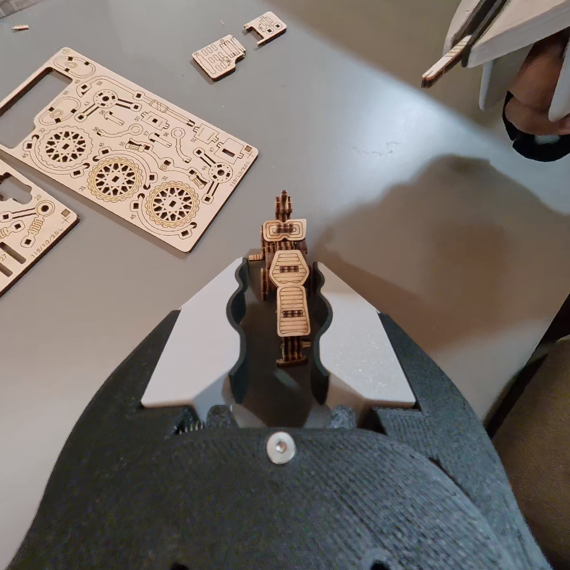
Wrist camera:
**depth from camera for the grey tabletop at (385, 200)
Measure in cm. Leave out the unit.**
17.3

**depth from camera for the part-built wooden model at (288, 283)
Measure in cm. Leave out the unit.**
11.4

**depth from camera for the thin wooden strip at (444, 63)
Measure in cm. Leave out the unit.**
7.1

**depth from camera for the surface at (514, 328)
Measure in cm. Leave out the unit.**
15.9

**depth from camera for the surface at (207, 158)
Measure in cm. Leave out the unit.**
16.6

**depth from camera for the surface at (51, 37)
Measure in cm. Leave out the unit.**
17.9

